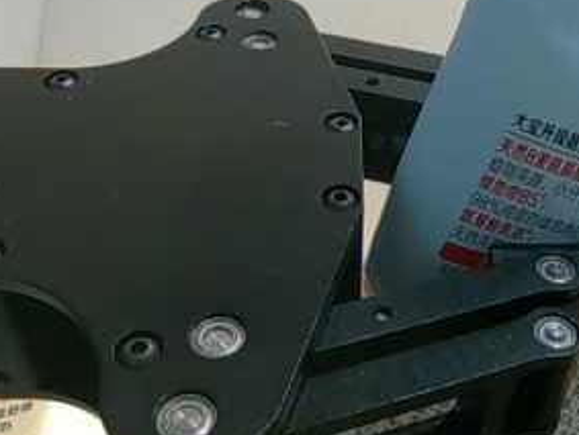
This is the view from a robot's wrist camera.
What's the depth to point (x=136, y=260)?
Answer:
I'd estimate 9.7 centimeters.
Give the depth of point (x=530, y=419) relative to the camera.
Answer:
Its depth is about 9.8 centimeters.
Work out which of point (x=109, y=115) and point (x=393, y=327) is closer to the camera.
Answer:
Point (x=393, y=327), it seems.
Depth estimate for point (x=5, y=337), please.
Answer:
Approximately 10.3 centimeters.
